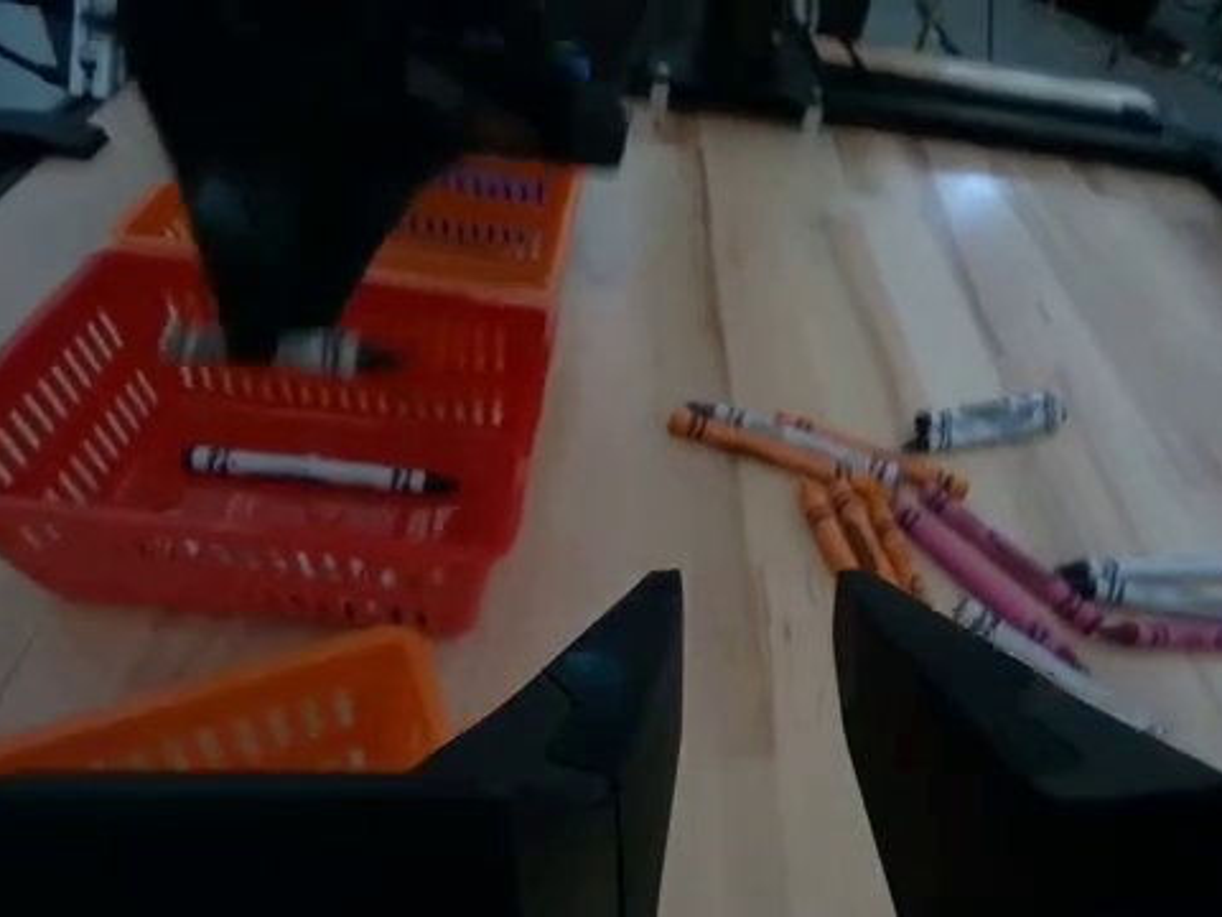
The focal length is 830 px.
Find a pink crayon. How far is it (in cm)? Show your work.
Location: (981, 576)
Endpoints: (897, 509), (1079, 657)
Size in the image = √((1079 − 897)² + (657 − 509)²) = 235 px
Physical size ≈ 8.0 cm
Depth = focal length × physical size / size in the image = 830 × 8.0 / 235 = 28.3 cm
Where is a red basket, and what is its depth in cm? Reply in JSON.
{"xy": [42, 459], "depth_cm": 24.0}
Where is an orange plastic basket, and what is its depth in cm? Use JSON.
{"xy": [337, 709], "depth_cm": 19.3}
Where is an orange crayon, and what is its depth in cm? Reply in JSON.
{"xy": [810, 495], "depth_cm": 31.8}
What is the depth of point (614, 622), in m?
0.09
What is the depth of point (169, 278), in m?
0.28
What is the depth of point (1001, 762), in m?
0.06
